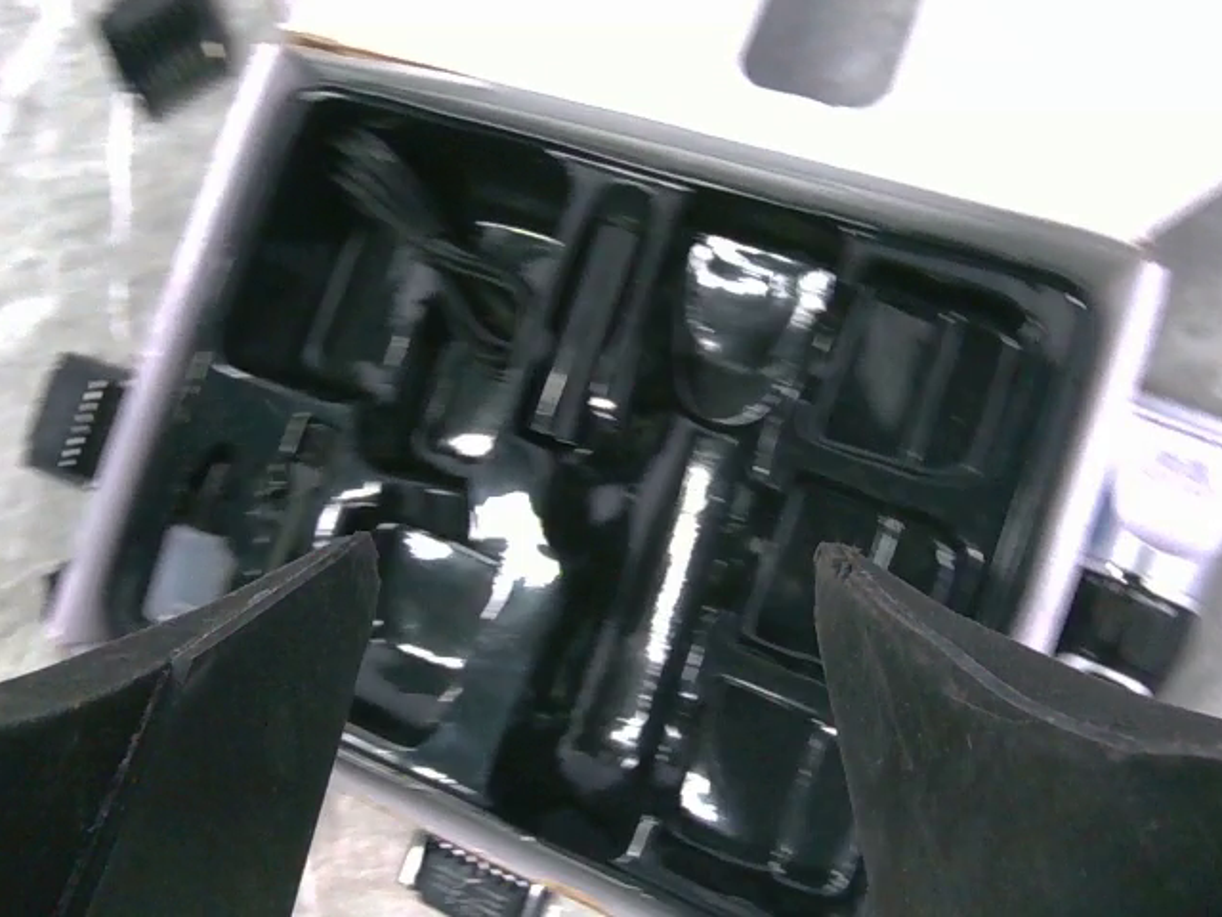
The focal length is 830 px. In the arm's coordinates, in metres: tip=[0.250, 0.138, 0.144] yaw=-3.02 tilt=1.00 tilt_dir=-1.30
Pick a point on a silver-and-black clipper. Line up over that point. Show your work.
Silver-and-black clipper: pixel (1156, 507)
Where the gripper would land: (673, 556)
Offset right in the image ≈ 0.128 m
Offset up in the image ≈ 0.013 m
Image right, in the arm's axes = (cos(yaw), sin(yaw)) = (cos(-3.02), sin(-3.02)) = (-0.993, -0.121)
Image up, in the arm's axes = (-sin(yaw), cos(yaw)) = (0.121, -0.993)
Move = offset right × image right + offset up × image up = 0.128 × (-0.993, -0.121) + 0.013 × (0.121, -0.993) = (-0.126, -0.028) m
New position = tip + move = (0.250, 0.138) + (-0.126, -0.028) = (0.124, 0.110) m
Distance to move = √((-0.126)² + (-0.028)²) = 0.129 m
Lined up to begin with (within 0.02 m)? 0.129 ≥ 0.02, so no
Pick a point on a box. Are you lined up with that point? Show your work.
Box: pixel (75, 421)
Where the gripper would land: (673, 556)
Offset right in the image ≈ -0.245 m
Offset up in the image ≈ 0.052 m
Image right, in the arm's axes = (cos(yaw), sin(yaw)) = (cos(-3.02), sin(-3.02)) = (-0.993, -0.121)
Image up, in the arm's axes = (-sin(yaw), cos(yaw)) = (0.121, -0.993)
Move = offset right × image right + offset up × image up = -0.245 × (-0.993, -0.121) + 0.052 × (0.121, -0.993) = (0.250, -0.022) m
New position = tip + move = (0.250, 0.138) + (0.250, -0.022) = (0.500, 0.116) m
Distance to move = √(0.250² + (-0.022)²) = 0.251 m
Lined up (within 0.02 m)? 0.251 ≥ 0.02, so no
